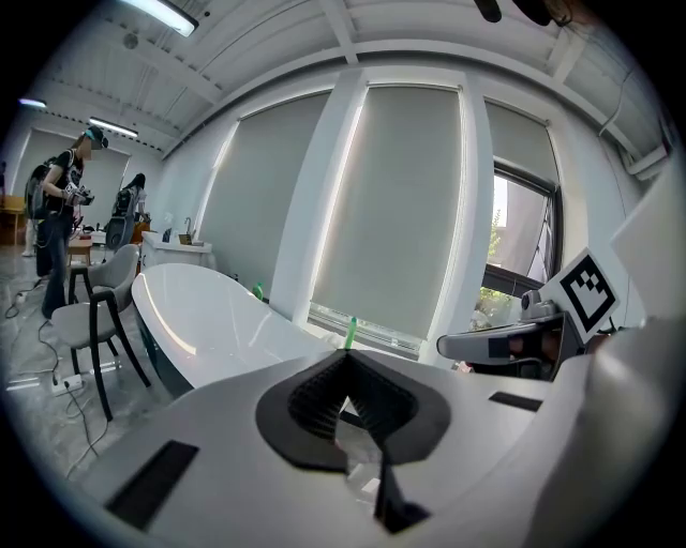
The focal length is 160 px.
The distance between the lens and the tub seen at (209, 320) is 879mm.
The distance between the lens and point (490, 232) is 585mm.
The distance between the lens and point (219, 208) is 1444mm.
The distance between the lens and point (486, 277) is 777mm.
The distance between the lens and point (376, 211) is 934mm.
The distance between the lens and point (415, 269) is 868mm.
